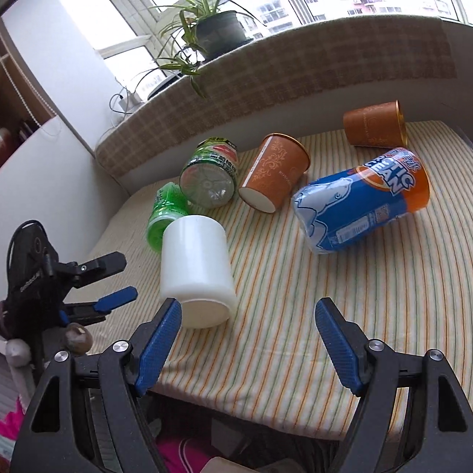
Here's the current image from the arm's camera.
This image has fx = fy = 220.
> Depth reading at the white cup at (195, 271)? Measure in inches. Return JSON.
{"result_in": 6.9}
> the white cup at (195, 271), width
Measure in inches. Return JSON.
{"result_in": 2.5}
